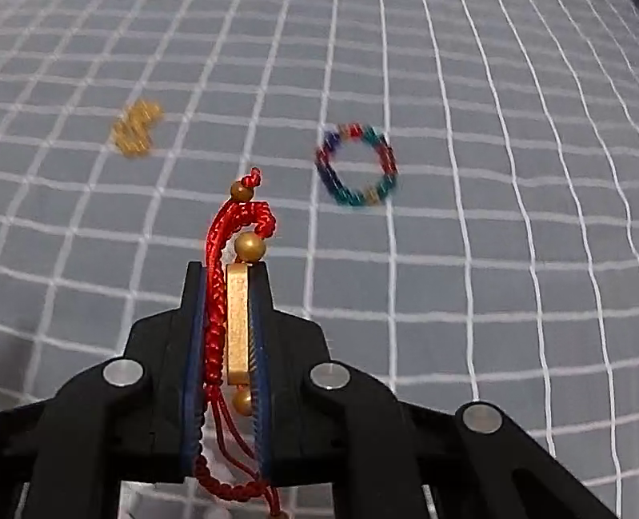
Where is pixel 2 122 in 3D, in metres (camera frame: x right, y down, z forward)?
(-0.252, -0.101, 0.324)

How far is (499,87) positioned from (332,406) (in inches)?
15.75

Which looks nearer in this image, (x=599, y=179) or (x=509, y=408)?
(x=509, y=408)

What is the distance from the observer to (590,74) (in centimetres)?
42.9

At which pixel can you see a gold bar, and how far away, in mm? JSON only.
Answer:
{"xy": [235, 324], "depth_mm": 107}

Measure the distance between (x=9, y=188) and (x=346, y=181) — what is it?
0.776 ft

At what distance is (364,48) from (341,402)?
1.314 ft

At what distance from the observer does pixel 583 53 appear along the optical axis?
0.452 metres

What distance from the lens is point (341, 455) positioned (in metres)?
0.070

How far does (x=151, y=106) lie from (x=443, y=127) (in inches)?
8.88

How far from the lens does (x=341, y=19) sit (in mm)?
440

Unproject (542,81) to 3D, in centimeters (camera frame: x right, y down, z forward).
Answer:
(21.8, -15.4, 41.3)

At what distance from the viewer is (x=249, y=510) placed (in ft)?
0.732

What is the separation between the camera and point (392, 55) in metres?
0.413

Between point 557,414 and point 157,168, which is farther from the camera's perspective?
point 157,168

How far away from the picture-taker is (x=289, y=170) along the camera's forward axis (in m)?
0.329

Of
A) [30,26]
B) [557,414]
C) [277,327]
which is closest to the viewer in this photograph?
[277,327]

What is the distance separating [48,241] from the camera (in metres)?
0.279
